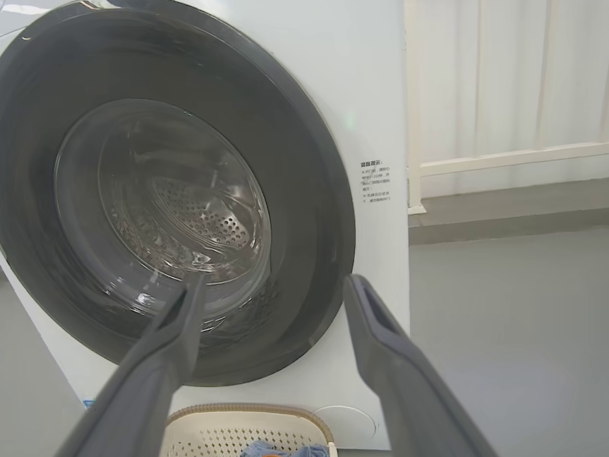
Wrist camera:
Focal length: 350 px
more remote of pixel (x=318, y=133) and pixel (x=459, y=310) = pixel (x=459, y=310)
pixel (x=515, y=65) depth estimate (mm) = 1178
pixel (x=515, y=65) ↔ pixel (x=459, y=310) distance (mm) = 803
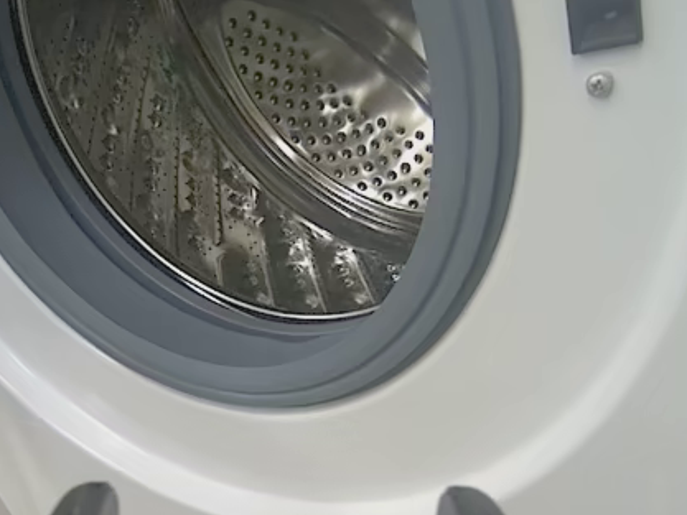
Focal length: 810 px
more remote of pixel (x=646, y=418) and pixel (x=144, y=102) = pixel (x=144, y=102)
pixel (x=224, y=9) depth estimate (mm) = 742
pixel (x=651, y=362) ↔ pixel (x=666, y=94) distance (mm) = 94
